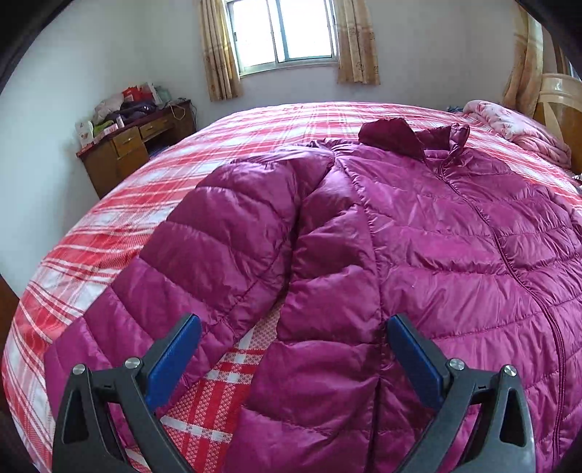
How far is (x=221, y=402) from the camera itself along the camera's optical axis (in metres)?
0.108

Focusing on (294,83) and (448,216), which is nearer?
(448,216)

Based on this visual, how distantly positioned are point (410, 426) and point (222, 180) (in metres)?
0.229

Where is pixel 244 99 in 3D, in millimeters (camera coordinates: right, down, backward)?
(-482, -1476, -1804)

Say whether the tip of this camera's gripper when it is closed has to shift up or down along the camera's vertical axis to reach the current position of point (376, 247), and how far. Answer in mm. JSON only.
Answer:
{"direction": "up", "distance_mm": 37}

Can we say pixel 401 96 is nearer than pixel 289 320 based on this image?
No

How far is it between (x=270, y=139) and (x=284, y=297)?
0.455 meters

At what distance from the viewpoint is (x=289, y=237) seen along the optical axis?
0.185m

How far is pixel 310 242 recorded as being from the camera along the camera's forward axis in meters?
0.153

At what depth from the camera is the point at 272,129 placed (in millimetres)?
584

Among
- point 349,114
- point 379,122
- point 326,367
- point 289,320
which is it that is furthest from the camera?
point 349,114

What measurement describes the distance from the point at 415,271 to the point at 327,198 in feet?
0.284

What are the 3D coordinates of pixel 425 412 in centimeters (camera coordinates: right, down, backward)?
(5.8, 7.1, -6.6)

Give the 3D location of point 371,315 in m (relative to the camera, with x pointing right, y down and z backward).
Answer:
(0.040, 0.033, -0.105)

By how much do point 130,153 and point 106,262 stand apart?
1617 mm

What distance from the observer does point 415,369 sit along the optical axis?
71 millimetres

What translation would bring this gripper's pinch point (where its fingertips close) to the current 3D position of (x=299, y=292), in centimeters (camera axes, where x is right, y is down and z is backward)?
(0.4, -0.9, -0.3)

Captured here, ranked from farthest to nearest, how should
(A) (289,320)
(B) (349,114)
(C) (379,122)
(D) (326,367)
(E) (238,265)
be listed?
(B) (349,114)
(C) (379,122)
(E) (238,265)
(A) (289,320)
(D) (326,367)

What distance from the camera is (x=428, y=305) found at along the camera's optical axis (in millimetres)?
104

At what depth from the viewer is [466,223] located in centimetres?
16.5

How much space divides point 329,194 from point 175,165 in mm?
463

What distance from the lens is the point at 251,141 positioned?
1.655ft

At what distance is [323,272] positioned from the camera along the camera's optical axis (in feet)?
0.447

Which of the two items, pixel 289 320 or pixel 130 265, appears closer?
pixel 289 320

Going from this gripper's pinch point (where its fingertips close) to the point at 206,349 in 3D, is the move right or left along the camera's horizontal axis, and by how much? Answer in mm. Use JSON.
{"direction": "left", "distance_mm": 55}

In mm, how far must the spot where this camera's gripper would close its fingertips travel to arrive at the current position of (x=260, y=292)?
34

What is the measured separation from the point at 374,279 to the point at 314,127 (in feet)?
1.790
